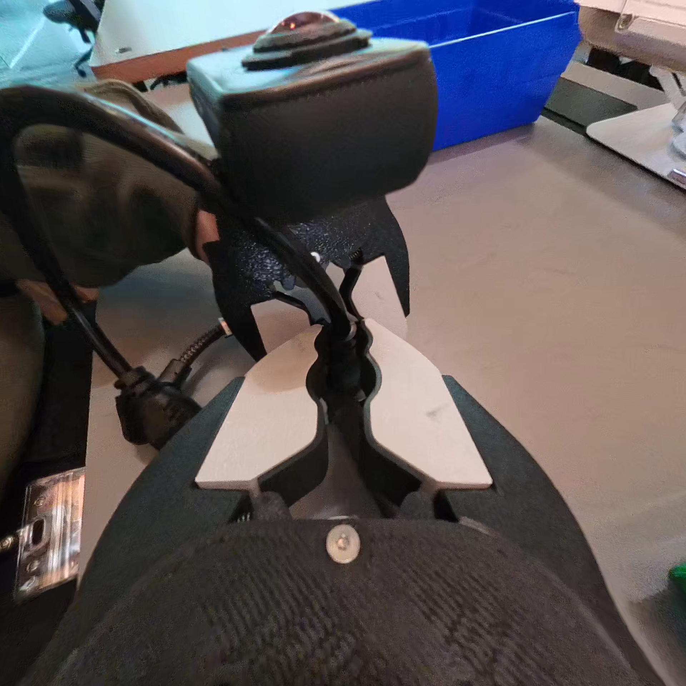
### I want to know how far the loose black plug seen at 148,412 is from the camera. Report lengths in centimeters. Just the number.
17.7

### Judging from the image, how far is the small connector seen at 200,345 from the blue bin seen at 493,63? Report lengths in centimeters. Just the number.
40.1

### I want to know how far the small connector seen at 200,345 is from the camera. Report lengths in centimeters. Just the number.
20.8

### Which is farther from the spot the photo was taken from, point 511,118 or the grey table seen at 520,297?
point 511,118

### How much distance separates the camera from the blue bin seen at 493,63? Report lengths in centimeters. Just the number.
29.9

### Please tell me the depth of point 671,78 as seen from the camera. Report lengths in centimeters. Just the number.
29.9

